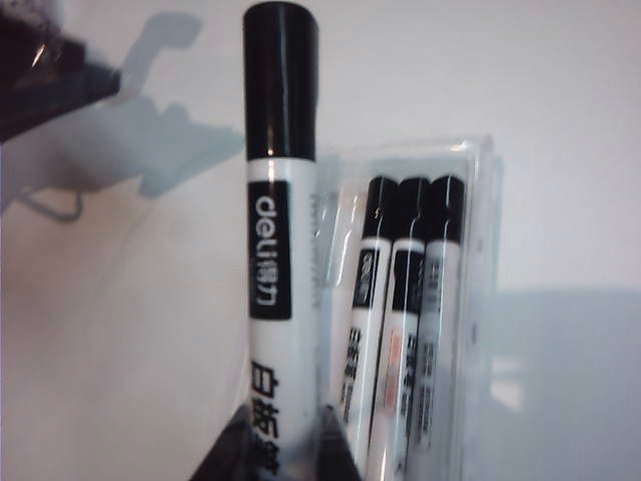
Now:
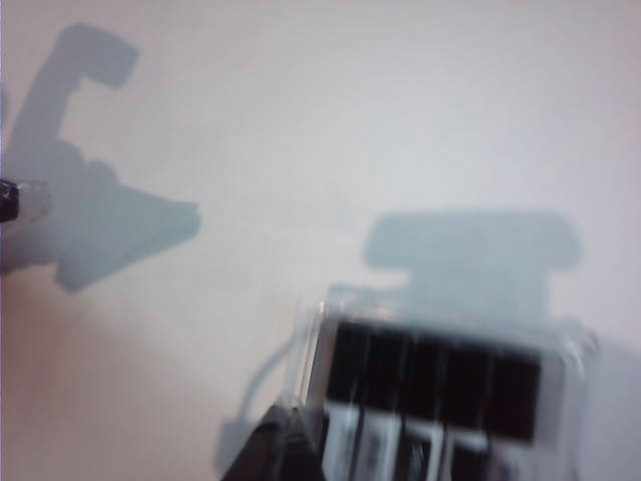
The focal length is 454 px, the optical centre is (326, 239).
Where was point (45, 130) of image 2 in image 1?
[135, 87]
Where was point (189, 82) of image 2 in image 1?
[236, 39]
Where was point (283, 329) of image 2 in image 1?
hidden
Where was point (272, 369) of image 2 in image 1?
hidden
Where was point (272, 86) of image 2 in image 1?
hidden
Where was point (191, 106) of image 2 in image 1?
[237, 55]
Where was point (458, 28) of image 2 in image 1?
out of view
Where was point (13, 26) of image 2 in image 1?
[114, 21]
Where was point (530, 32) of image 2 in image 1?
out of view
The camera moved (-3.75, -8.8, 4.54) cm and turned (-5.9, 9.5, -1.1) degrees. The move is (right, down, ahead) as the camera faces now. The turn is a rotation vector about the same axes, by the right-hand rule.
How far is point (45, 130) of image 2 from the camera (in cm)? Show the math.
Same point in image 1: (135, 87)
Lens distortion: small
Corrected for the turn = (135, 87) rotated by (5.9, -9.5, 1.1) degrees = (31, 11)
Shift in y = 11 − 130 = -119 px
Pixels from centre = 11 − 239 = -228 px
Depth = (focal length × move down − pixels from centre × move ahead) ÷ shift = (454 × (-8.8) − (-228) × 4.54) ÷ (-119) = (-3995.2 − (-1035.12)) ÷ (-119) = -2960.08 ÷ (-119) = 24.9 cm
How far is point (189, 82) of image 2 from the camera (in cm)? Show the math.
Same point in image 1: (236, 39)
Lens distortion: small
Corrected for the turn = (236, 39) rotated by (5.9, -9.5, 1.1) degrees = (152, -34)
Shift in y = -34 − 82 = -116 px
Pixels from centre = -34 − 239 = -273 px
Depth = (focal length × move down − pixels from centre × move ahead) ÷ shift = (454 × (-8.8) − (-273) × 4.54) ÷ (-116) = (-3995.2 − (-1239.42)) ÷ (-116) = -2755.78 ÷ (-116) = 23.8 cm
